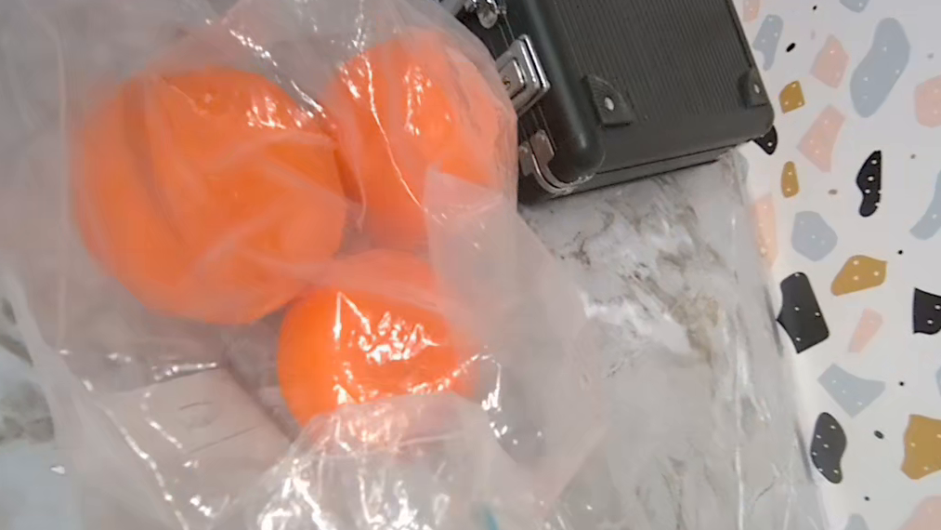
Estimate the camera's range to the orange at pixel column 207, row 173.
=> 18.2 cm
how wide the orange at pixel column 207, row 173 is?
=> 7.6 cm
